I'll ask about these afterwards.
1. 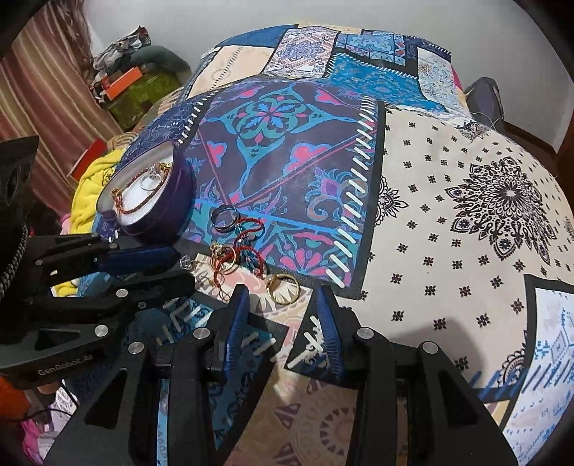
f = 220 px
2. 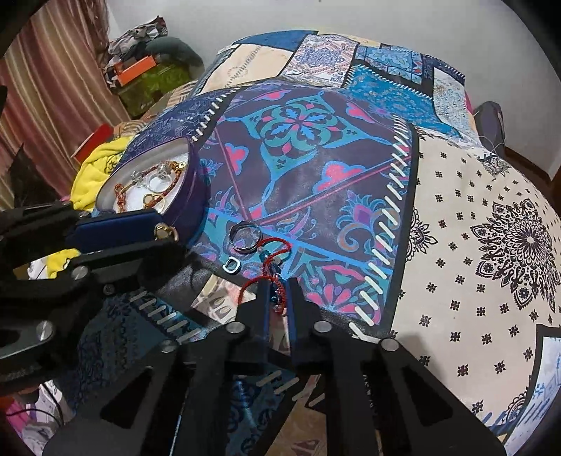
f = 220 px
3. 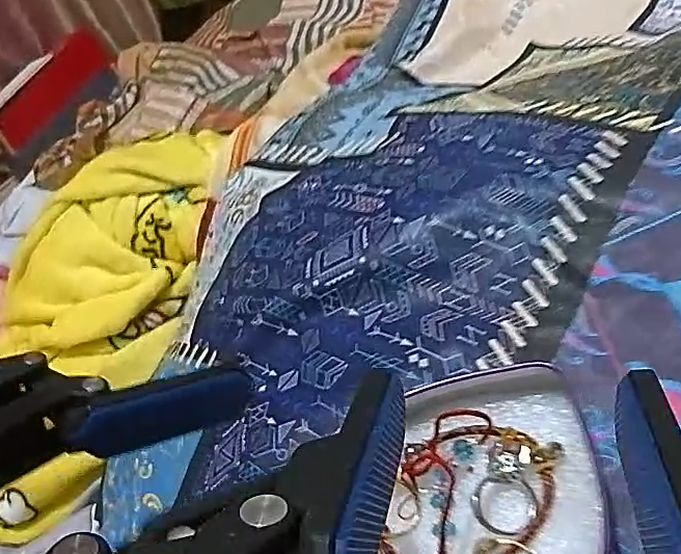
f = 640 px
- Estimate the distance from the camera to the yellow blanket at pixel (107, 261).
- approx. 52.0 cm
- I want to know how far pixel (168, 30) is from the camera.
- approx. 180.3 cm
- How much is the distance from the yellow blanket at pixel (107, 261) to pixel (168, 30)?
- approx. 150.7 cm
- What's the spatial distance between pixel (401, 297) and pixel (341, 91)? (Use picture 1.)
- approx. 22.2 cm
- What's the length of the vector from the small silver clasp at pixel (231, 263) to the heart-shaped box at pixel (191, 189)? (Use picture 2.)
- approx. 5.8 cm
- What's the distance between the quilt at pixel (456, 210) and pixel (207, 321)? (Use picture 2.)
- approx. 19.1 cm
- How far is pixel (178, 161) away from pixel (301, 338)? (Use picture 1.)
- approx. 16.6 cm
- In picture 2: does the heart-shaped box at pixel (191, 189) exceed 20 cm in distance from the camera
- no
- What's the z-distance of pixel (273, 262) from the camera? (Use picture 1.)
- approx. 14.1 cm
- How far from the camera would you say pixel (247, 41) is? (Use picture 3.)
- approx. 103.3 cm
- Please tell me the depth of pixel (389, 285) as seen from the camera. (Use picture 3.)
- approx. 28.4 cm
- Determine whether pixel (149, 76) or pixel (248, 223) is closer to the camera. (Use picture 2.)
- pixel (248, 223)
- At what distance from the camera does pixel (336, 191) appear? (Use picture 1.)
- approx. 15.6 cm
